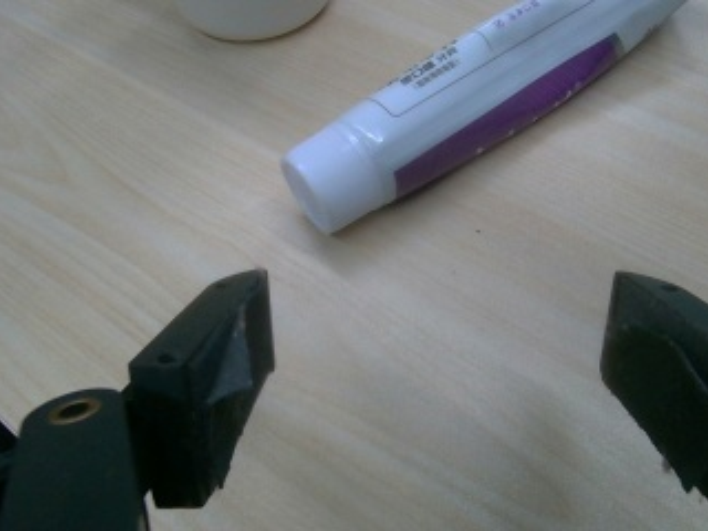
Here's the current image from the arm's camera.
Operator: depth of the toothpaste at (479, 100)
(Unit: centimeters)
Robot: It's about 14.7 cm away.
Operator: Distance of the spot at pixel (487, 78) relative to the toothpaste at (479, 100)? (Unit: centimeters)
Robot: Around 0.8 cm, point to point.
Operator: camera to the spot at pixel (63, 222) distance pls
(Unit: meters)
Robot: The spot at pixel (63, 222) sits about 0.171 m away.
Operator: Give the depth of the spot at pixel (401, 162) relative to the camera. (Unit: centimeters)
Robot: The camera is 14.0 cm from the spot at pixel (401, 162).
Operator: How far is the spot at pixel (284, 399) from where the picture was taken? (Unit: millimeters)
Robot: Roughly 132 mm.
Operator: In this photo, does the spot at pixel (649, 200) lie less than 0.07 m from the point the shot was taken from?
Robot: No.
